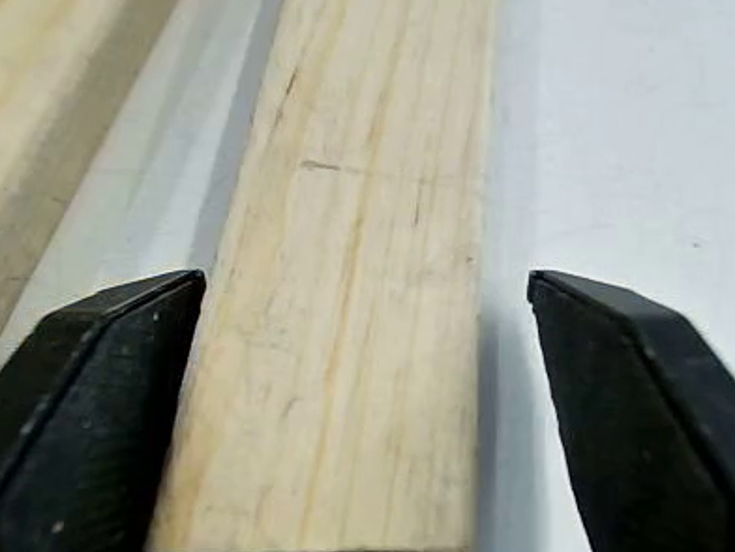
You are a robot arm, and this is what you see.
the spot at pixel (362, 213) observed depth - 90 millimetres
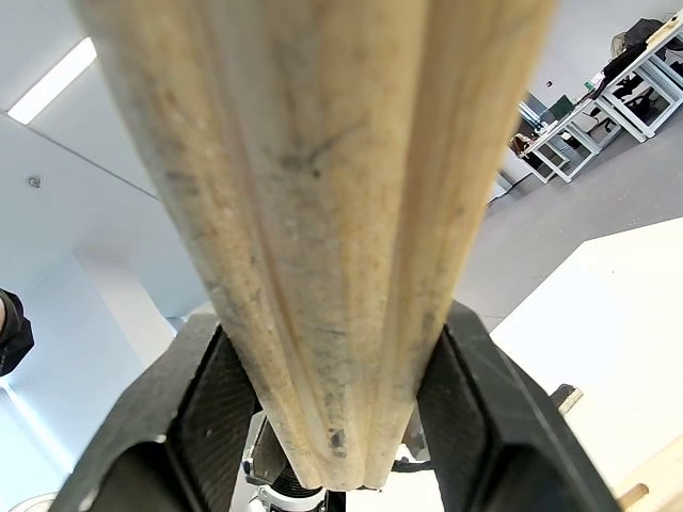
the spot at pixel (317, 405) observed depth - 80 millimetres
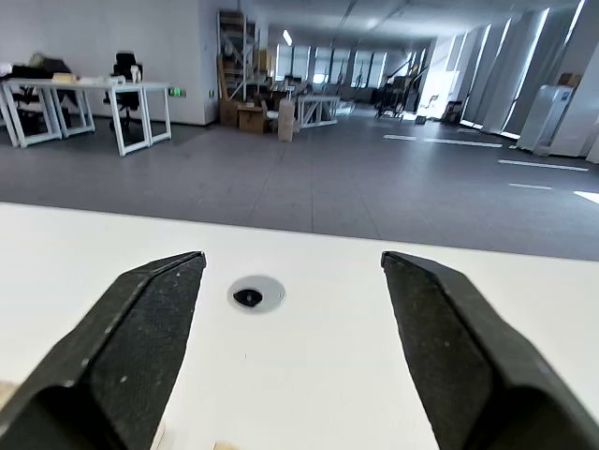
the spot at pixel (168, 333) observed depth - 75 millimetres
